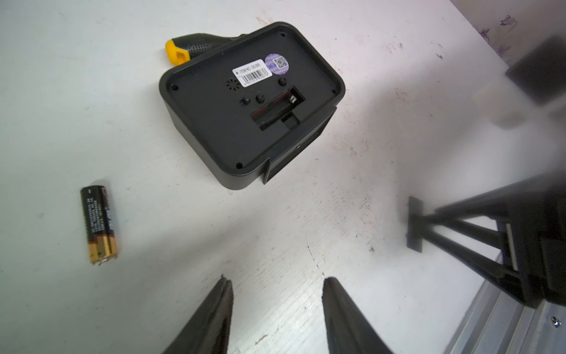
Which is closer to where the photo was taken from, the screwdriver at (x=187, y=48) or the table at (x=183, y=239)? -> table
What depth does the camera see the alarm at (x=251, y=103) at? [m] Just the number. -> 0.166
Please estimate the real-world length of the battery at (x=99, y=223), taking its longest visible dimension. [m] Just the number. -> 0.050
